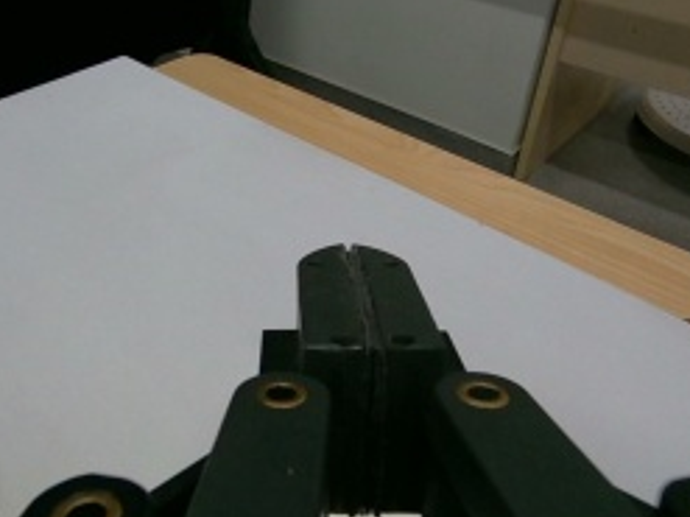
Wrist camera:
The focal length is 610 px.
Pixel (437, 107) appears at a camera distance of 161.1 cm.
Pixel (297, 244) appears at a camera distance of 38.3 cm.
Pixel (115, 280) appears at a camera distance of 34.7 cm.
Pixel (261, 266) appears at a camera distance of 36.5 cm.
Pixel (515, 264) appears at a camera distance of 38.2 cm.
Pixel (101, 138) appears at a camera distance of 47.0 cm.
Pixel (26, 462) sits 25.5 cm from the camera.
